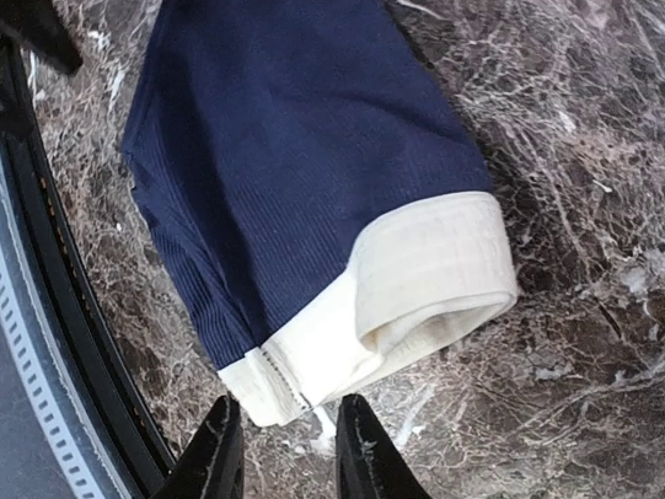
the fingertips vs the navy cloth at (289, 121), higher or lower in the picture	Lower
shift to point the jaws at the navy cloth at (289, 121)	Right 0.0 cm, up 4.9 cm
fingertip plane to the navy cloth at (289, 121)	11.5 cm
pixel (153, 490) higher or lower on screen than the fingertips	Lower
